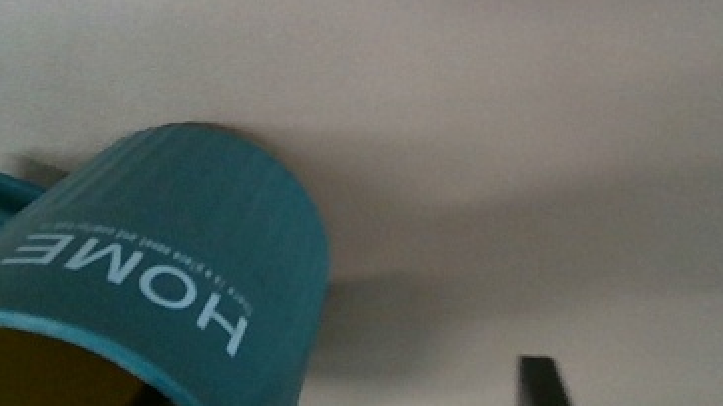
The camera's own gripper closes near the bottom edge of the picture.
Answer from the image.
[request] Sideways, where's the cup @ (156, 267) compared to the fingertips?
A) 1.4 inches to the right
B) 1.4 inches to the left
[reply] B
